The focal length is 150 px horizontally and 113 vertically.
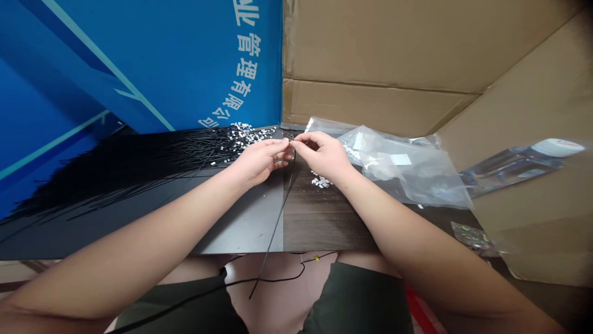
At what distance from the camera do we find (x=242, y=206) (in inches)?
11.19

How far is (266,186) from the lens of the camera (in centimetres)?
32.2

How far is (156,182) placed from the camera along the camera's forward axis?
0.319 meters

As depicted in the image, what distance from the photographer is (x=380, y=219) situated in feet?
0.717

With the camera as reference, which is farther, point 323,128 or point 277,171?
point 323,128

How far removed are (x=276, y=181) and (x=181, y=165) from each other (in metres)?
0.233

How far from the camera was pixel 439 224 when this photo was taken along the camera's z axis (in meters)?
0.276

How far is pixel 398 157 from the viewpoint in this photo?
1.200ft

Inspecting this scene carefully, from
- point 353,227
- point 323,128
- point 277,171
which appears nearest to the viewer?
point 353,227

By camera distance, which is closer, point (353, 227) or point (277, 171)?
point (353, 227)

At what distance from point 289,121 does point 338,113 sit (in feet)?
0.489

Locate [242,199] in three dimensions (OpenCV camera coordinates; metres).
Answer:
(-0.098, 0.085, 0.300)

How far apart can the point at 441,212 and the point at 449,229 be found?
43 millimetres

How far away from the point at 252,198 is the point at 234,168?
10.3cm

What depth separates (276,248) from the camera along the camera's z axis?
23.0cm

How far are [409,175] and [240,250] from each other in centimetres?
37.5

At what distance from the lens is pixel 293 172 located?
0.359 meters

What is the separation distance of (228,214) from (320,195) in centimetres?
18.4

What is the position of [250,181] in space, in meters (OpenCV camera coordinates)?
(-0.069, 0.031, 0.252)

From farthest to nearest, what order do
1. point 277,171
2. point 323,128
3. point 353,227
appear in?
point 323,128 > point 277,171 > point 353,227

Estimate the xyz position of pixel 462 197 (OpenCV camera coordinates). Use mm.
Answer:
(292, 67, 250)

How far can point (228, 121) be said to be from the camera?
439 millimetres
